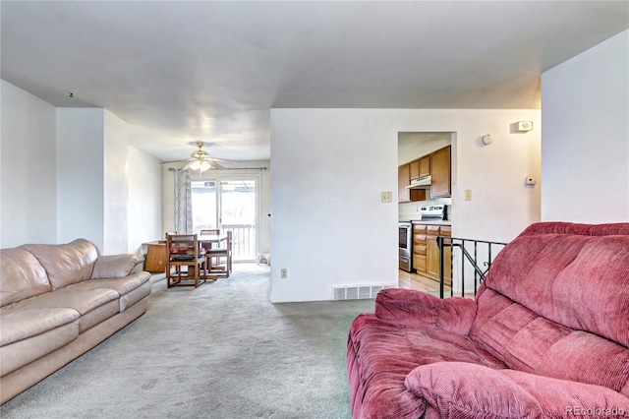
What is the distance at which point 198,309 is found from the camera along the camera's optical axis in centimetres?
335

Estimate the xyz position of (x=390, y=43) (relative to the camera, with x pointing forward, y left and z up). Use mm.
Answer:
(2164, -549, 1194)

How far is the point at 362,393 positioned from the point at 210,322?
86.7 inches

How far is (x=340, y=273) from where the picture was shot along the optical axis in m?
3.62

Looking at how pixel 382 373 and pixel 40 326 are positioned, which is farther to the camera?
pixel 40 326

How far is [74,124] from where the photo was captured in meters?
3.45

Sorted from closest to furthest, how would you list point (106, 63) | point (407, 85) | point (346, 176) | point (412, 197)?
point (106, 63) → point (407, 85) → point (346, 176) → point (412, 197)

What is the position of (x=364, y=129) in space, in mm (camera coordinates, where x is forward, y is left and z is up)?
(3646, -603, 973)

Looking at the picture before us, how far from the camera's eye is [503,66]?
2.54 meters

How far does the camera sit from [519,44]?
7.23 feet

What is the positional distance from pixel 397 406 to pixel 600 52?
2908 millimetres

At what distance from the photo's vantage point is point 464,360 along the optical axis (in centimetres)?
125

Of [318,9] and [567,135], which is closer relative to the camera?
[318,9]

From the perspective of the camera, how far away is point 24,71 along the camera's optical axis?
253cm

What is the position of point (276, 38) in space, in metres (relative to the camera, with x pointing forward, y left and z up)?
(2.09, 0.26, 1.19)

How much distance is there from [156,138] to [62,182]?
1592 millimetres

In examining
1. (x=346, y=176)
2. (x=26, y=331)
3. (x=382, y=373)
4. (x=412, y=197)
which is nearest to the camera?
(x=382, y=373)

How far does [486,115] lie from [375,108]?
137 cm

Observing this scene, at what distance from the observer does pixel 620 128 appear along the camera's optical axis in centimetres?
213

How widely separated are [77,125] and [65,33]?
1.82m

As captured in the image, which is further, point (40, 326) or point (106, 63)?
point (106, 63)

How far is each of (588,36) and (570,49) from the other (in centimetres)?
16

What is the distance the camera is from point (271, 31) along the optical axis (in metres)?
2.01
